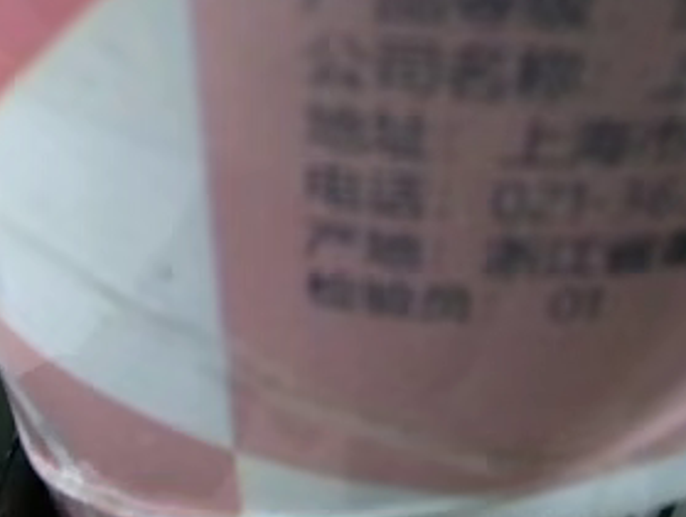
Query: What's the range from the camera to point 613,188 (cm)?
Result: 4.5 cm
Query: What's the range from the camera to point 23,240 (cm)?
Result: 5.4 cm
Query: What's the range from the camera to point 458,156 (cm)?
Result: 4.3 cm
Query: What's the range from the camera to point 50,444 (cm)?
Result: 6.0 cm
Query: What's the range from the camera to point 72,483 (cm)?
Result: 6.1 cm
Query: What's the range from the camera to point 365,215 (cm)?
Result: 4.5 cm
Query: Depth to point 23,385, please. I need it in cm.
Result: 5.9 cm
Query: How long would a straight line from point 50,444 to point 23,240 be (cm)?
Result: 1.4 cm
